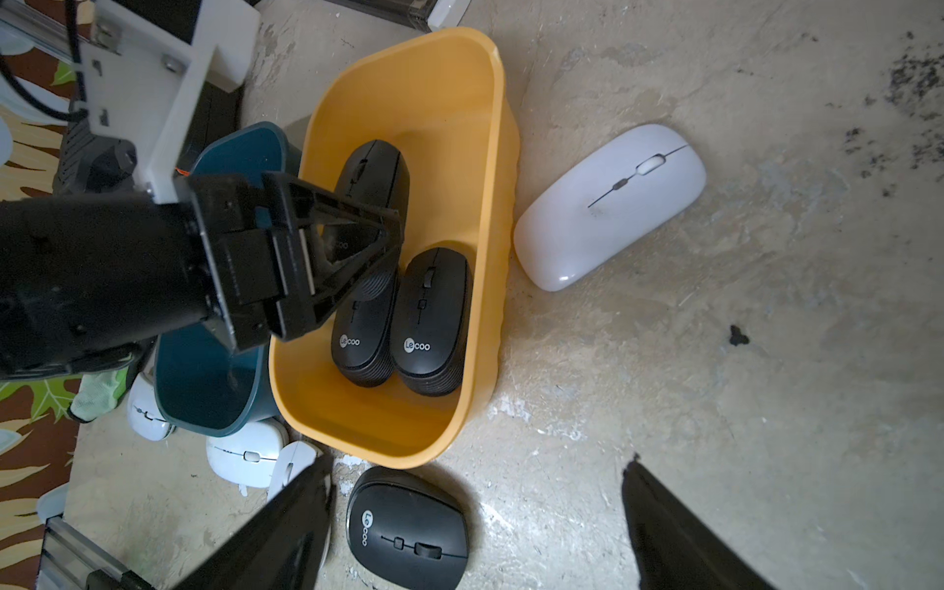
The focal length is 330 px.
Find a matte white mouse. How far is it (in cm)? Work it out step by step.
Pixel: (640, 179)
Endpoints: (579, 164), (631, 243)
Apparent size = sqrt((631 - 579)^2 + (243 - 164)^2) = 95 px
Real size ≈ 5.5 cm
Depth = focal length * real size / apparent size = 330 * 5.5 / 95 = 19.1 cm
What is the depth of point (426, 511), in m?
0.21
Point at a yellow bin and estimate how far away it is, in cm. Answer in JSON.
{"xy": [421, 97], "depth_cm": 26.0}
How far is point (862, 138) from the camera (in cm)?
16.2
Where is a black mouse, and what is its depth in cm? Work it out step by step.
Pixel: (408, 539)
Endpoints: (348, 506), (467, 555)
Apparent size = sqrt((467 - 348)^2 + (555 - 506)^2) = 129 px
Real size ≈ 8.8 cm
Depth = focal length * real size / apparent size = 330 * 8.8 / 129 = 22.5 cm
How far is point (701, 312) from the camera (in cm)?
18.1
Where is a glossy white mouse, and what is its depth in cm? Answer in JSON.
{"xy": [149, 423], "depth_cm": 39.2}
